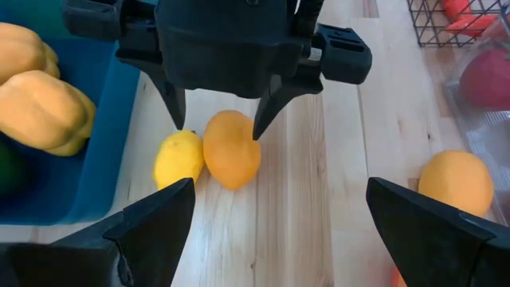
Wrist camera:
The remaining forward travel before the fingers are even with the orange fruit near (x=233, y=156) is 12.2 cm.
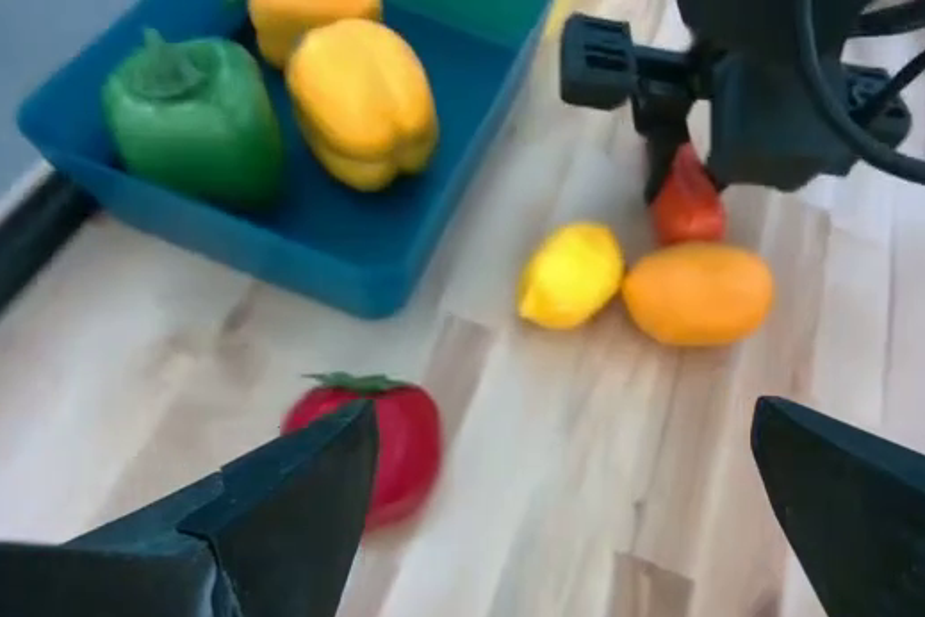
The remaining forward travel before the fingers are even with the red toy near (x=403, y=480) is 9.2 cm.
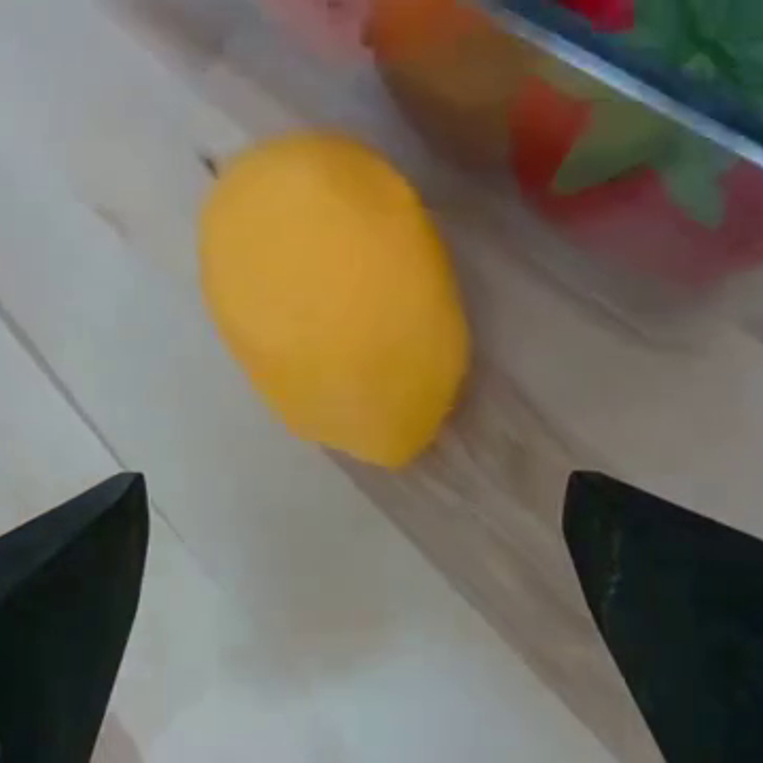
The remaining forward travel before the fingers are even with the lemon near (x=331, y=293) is 3.6 cm.
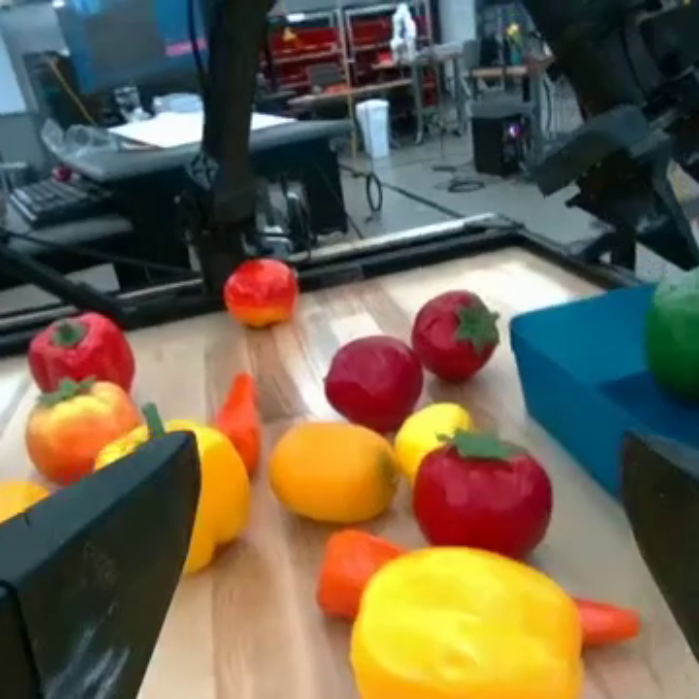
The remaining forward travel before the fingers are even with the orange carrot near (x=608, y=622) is 11.1 cm.
